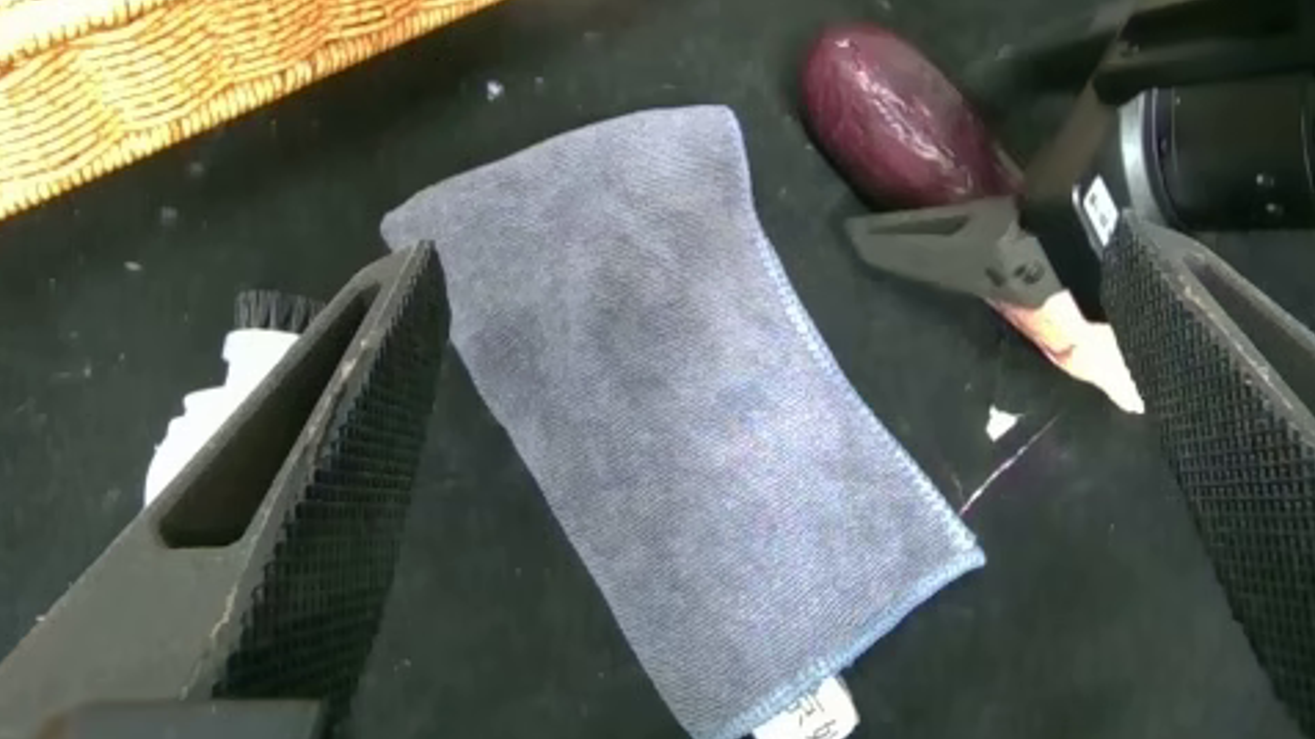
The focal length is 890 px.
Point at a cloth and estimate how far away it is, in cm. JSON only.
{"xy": [765, 530], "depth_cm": 24.4}
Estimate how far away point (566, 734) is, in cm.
23.4
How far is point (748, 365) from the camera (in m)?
0.266
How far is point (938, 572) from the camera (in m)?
0.258
